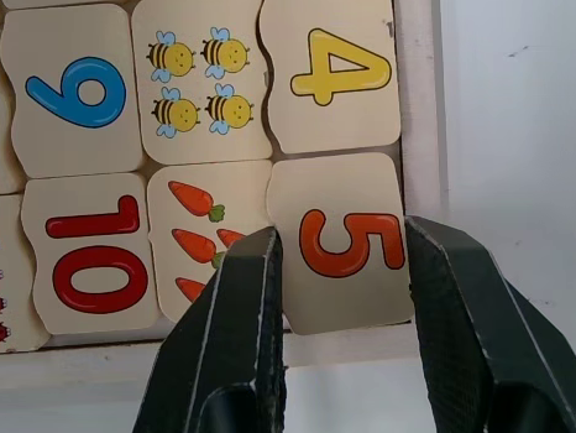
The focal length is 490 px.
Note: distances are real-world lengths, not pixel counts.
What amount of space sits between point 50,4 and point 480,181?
3.96 inches

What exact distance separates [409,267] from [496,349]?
0.035 m

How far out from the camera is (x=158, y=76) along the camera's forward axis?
0.336 ft

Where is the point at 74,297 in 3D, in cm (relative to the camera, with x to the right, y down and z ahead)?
(-4.8, 1.8, 11.0)

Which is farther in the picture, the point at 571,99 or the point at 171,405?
the point at 571,99

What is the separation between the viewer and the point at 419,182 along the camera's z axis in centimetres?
10.6

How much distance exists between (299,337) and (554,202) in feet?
0.216

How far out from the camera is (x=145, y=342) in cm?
11.4

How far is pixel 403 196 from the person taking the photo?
107 millimetres

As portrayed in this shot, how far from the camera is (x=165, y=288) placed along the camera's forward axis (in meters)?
0.109

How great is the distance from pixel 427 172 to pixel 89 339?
0.087 metres

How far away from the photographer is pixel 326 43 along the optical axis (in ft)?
0.328

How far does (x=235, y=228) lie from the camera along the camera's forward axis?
0.351ft

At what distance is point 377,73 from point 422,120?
1.5 cm

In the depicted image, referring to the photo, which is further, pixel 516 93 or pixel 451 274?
pixel 516 93

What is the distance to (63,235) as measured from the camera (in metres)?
0.108

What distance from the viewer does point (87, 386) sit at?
118 mm

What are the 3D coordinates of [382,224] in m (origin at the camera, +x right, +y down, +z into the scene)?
(0.019, 0.002, 0.097)

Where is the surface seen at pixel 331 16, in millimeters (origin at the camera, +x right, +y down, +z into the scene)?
(9, -41, 99)
